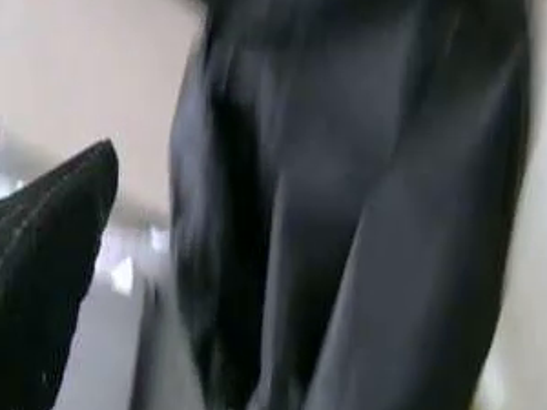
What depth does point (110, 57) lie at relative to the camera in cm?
65.3

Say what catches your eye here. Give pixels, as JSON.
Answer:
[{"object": "bag", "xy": [352, 219]}]

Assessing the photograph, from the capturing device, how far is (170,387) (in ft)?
4.499

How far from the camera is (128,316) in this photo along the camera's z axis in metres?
1.468

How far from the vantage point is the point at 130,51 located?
643 mm
